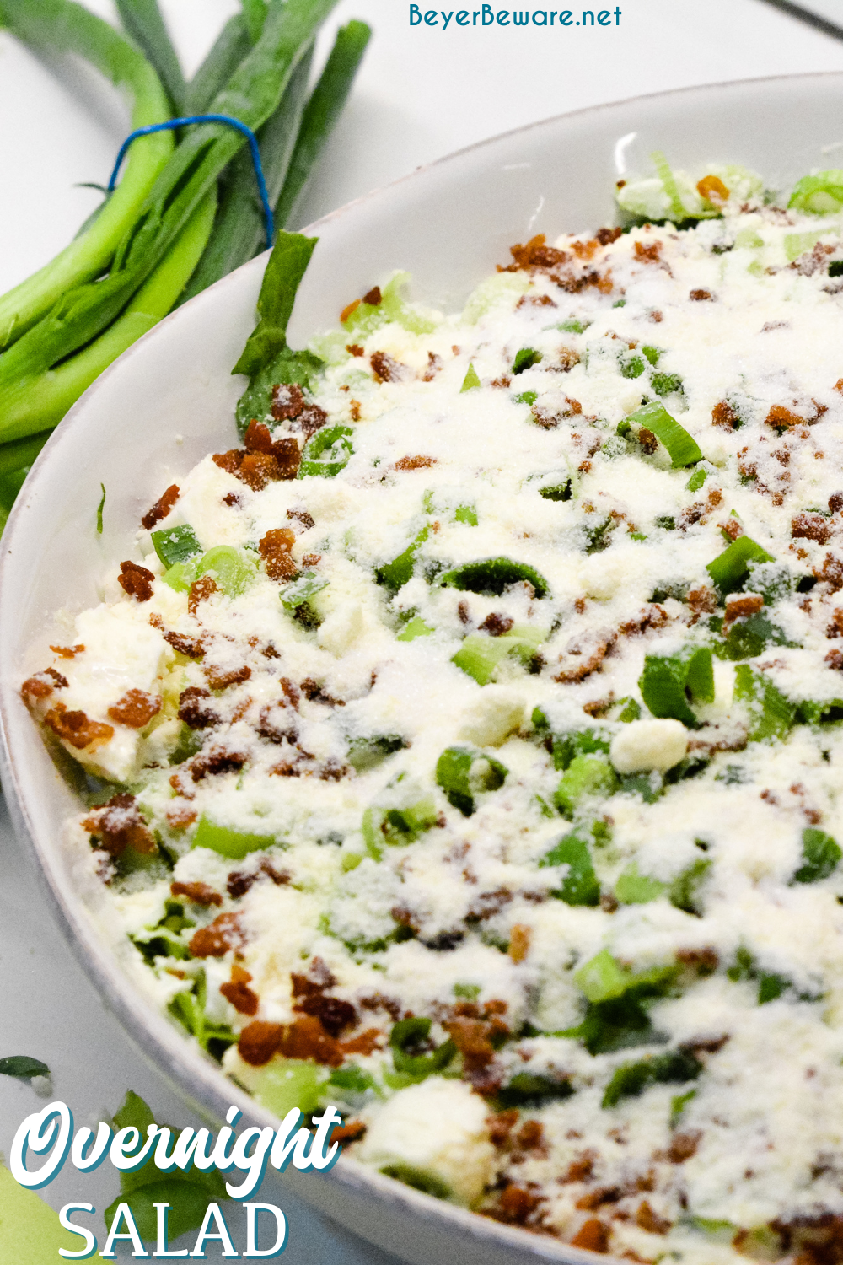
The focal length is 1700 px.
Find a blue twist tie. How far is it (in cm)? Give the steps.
Location: (207, 119)
Endpoints: (138, 128), (265, 181)
Span in pixels = √((265 - 138)² + (181 - 128)²) = 138 px
Actual span ≈ 3.5 cm
Distance = focal length · actual span / span in pixels = 1700 · 3.5 / 138 = 43.1 cm
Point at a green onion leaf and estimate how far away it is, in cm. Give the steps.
Location: (668, 433)
Endpoints: (641, 407), (700, 460)
Span in pixels = √((700 - 641)² + (460 - 407)²) = 79 px
Actual span ≈ 1.6 cm
Distance = focal length · actual span / span in pixels = 1700 · 1.6 / 79 = 34.4 cm
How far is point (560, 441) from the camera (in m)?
0.351
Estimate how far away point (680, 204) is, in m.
0.409
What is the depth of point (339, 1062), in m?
0.277
